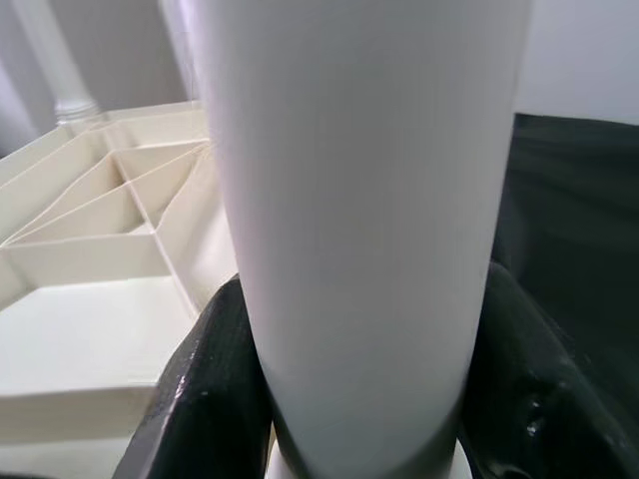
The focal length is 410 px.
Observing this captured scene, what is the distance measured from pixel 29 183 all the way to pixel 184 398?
0.373 meters

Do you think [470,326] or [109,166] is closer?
[470,326]

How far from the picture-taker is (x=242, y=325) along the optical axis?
6.3 centimetres

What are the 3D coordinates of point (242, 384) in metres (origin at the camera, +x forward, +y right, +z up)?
(0.057, -0.011, -0.021)

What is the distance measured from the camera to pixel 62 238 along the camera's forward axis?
11.27 inches

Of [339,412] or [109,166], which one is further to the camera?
[109,166]

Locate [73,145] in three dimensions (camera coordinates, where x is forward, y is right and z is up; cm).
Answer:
(41.6, -25.3, 9.2)

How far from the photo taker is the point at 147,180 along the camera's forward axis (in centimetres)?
32.8

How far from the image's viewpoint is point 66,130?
47.1 cm

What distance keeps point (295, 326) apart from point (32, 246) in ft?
0.901

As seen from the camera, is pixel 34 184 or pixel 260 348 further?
pixel 34 184

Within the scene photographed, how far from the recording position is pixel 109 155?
38.0 cm

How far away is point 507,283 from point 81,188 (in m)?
0.342

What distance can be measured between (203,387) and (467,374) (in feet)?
0.128

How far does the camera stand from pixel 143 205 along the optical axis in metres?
0.305

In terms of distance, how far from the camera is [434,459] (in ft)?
0.206

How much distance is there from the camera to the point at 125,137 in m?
0.475

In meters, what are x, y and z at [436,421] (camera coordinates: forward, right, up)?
(0.060, 0.017, -0.028)

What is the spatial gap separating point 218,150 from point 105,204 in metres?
0.275

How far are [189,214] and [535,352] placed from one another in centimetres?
26.4

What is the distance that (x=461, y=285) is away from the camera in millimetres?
54
